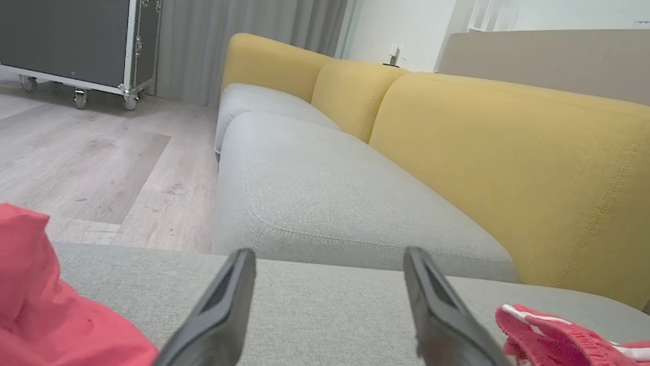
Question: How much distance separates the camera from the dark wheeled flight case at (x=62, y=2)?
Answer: About 2.070 m

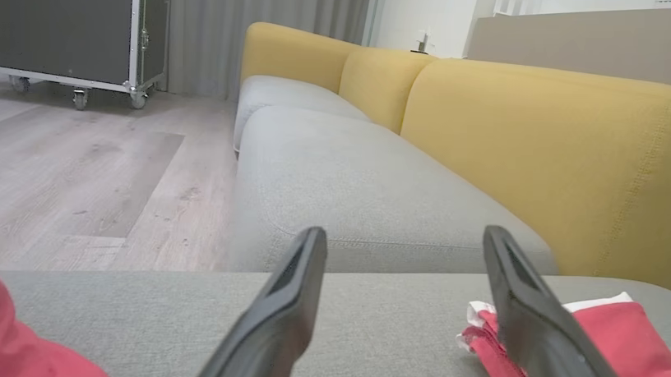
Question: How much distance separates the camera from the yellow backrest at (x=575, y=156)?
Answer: About 0.752 m

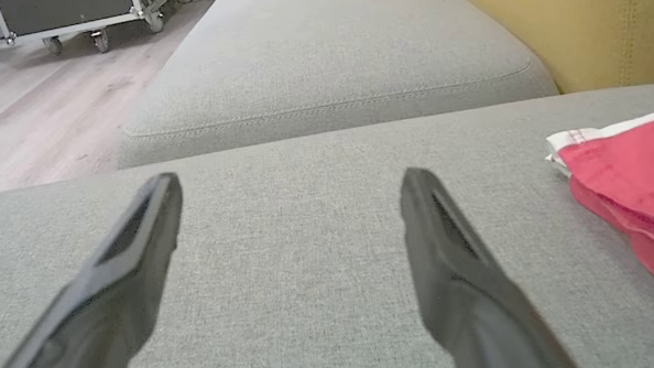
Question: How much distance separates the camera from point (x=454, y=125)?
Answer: About 0.454 m

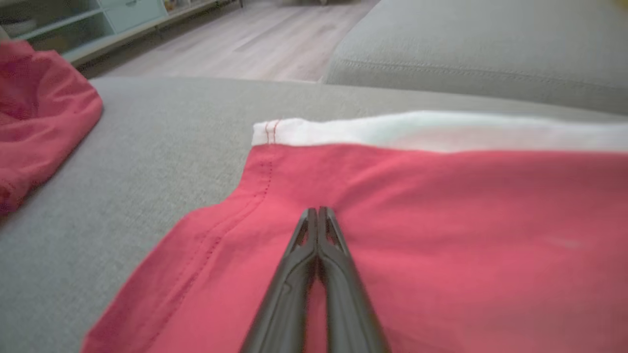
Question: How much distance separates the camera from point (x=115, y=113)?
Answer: About 0.251 m

